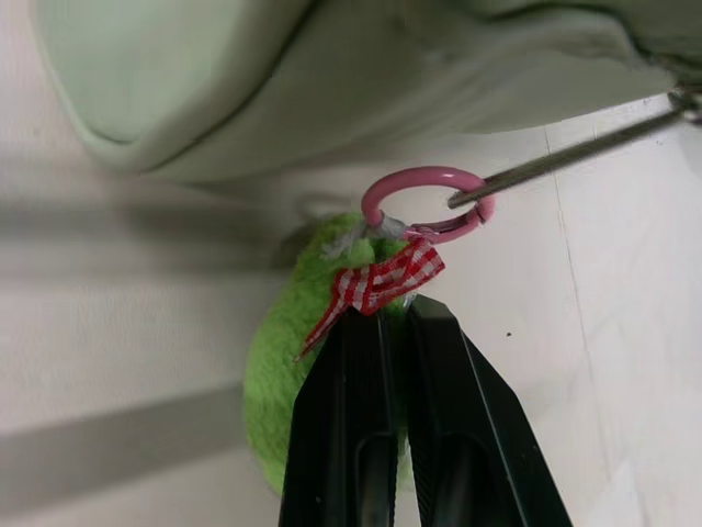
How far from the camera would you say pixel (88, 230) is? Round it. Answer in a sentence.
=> The camera is 8 cm from pixel (88, 230).
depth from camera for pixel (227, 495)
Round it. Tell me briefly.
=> Somewhere near 10 cm.
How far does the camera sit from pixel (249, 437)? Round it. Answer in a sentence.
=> Pixel (249, 437) sits about 10 cm away.
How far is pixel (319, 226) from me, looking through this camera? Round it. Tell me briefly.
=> About 12 cm.
